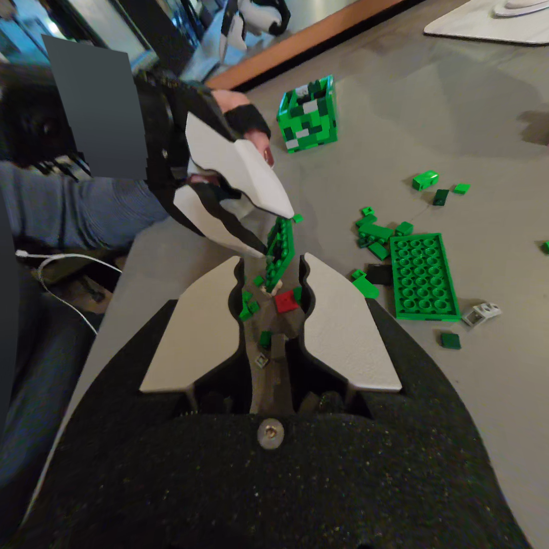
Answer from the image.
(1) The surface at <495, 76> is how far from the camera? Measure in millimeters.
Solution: About 247 millimeters from the camera.
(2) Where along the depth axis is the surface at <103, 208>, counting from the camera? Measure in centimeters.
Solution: Roughly 32.5 centimeters.
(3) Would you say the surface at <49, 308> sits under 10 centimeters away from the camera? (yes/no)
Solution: no
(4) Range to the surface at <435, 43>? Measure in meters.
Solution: 0.336 meters, roughly.
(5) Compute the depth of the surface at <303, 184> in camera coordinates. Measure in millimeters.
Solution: Close to 262 millimeters.
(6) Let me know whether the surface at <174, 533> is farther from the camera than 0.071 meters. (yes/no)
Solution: no
